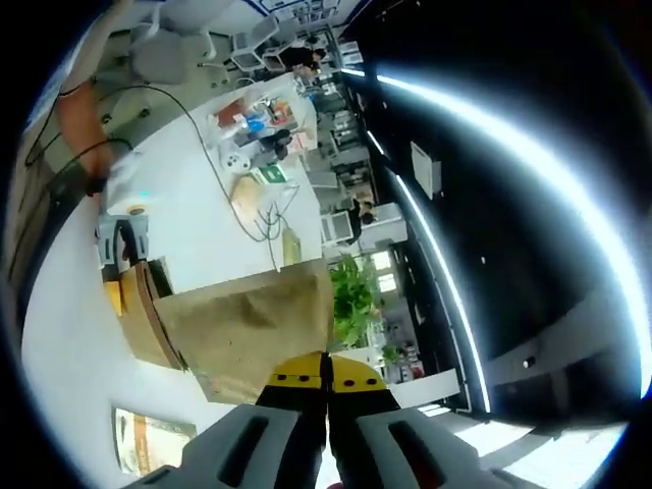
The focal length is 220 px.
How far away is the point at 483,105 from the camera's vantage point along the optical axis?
5.128 feet

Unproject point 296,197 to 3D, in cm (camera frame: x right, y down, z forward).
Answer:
(-23.6, -32.9, 129.0)

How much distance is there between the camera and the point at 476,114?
161.1 cm

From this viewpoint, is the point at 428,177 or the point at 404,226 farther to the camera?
the point at 404,226

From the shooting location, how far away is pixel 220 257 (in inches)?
19.65

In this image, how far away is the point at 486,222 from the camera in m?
2.54

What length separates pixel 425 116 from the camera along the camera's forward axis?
3.16m

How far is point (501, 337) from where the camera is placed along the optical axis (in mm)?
2494

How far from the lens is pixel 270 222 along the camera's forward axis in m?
0.84

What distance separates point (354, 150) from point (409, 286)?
4337mm

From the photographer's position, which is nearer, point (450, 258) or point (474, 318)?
point (474, 318)

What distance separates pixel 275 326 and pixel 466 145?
3333mm

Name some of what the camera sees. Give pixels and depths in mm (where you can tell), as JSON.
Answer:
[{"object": "booklet", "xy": [141, 438]}, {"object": "mask box", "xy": [245, 331], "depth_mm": 128}, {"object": "green plant", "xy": [351, 301], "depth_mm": 810}, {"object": "table", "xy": [61, 336]}]

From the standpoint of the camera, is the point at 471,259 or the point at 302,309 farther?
the point at 471,259

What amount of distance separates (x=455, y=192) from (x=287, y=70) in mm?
3340

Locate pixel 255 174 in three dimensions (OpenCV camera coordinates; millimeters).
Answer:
(-274, -260, 674)

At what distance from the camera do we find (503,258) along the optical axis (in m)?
2.29

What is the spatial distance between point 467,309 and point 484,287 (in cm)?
85.6
